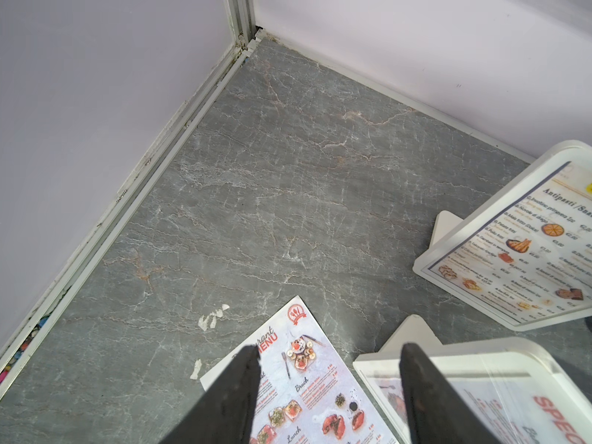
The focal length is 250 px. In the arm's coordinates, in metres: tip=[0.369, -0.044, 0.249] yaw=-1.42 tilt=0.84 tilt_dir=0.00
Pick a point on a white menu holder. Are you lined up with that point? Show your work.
White menu holder: at (564, 250)
Spot straight below the gripper: (295, 332)
Error right in the picture ~ 0.245 m
Error up in the picture ~ 0.069 m
Picture right, in the arm's axes = (cos(yaw), sin(yaw)) = (cos(-1.42), sin(-1.42)) = (0.150, -0.989)
Picture up, in the arm's axes = (-sin(yaw), cos(yaw)) = (0.989, 0.150)
Move = error right * picture right + error up * picture up = 0.245 * (0.150, -0.989) + 0.069 * (0.989, 0.150) = (0.105, -0.232) m
Goal = tip + move = (0.369, -0.044) + (0.105, -0.232) = (0.474, -0.276) m
Length of the move = sqrt(0.105**2 + (-0.232)**2) = 0.255 m
Lined up (within 0.02 m)? 0.255 >= 0.02, so no
